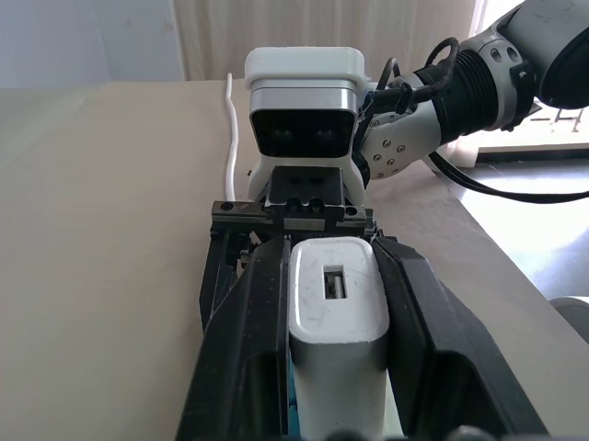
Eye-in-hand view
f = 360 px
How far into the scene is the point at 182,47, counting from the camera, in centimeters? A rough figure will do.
120 centimeters
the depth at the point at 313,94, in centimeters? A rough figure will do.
13 centimeters
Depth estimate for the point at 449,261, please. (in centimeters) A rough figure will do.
23 centimeters
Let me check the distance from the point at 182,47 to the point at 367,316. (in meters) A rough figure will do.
1.33 meters
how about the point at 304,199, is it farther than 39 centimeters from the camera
no
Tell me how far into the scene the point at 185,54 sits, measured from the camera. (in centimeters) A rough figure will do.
121 centimeters
